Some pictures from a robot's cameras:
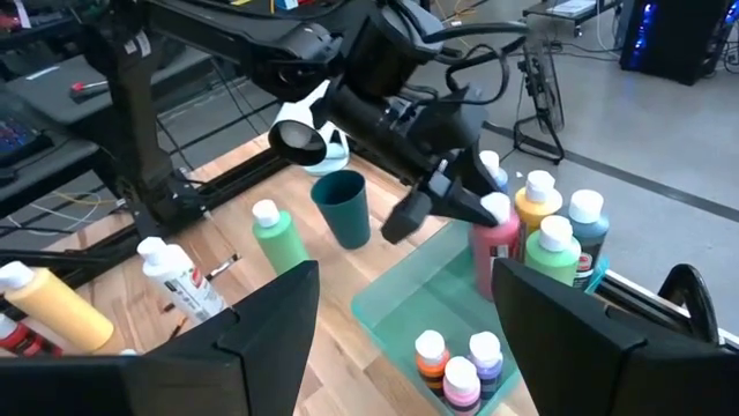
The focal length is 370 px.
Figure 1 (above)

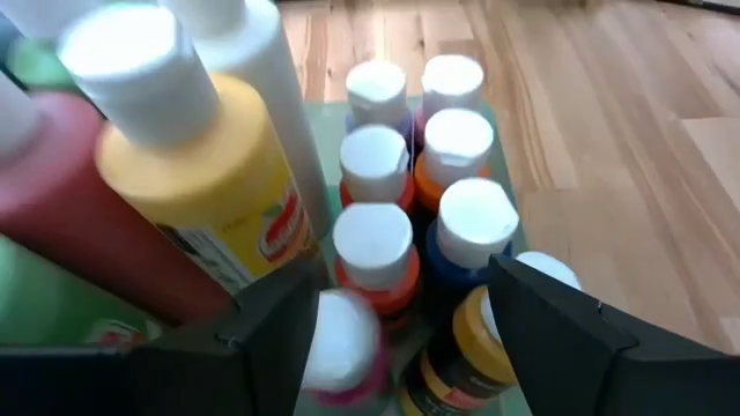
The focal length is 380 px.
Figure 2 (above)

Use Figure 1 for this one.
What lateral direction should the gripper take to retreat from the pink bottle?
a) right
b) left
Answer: b
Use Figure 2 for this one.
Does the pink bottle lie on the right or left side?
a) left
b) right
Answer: a
